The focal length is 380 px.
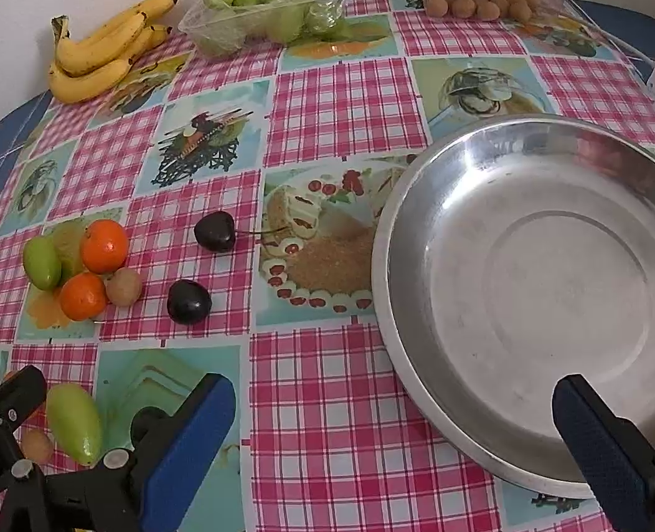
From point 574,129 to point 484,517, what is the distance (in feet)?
0.801

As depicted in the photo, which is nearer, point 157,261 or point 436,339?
point 436,339

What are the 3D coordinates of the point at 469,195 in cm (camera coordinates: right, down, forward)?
(8.9, -4.5, 22.8)

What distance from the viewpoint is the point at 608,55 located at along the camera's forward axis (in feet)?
0.927

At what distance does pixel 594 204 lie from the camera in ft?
0.680

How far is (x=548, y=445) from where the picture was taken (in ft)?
0.485

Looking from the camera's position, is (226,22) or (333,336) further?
(226,22)

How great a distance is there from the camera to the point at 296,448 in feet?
0.590

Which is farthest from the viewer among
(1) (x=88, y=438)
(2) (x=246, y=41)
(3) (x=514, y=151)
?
(2) (x=246, y=41)

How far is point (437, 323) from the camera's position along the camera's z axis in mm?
197

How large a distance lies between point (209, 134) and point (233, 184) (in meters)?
0.075

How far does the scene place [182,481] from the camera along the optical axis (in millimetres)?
74

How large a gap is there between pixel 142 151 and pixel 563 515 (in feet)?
1.363

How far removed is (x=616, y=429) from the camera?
0.061 meters

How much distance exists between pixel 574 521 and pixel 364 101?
324 millimetres

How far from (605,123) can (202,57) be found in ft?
1.433

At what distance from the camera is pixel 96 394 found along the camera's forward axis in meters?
0.215

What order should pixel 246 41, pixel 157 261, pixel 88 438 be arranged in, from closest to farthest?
pixel 88 438 < pixel 157 261 < pixel 246 41

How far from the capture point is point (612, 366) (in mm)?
162

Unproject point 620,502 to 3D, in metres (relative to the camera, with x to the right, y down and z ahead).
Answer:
(0.059, 0.051, 0.051)

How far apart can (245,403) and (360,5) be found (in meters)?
0.450

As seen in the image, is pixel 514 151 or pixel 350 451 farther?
pixel 514 151

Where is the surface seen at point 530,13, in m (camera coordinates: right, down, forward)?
(0.216, -0.292, 0.319)
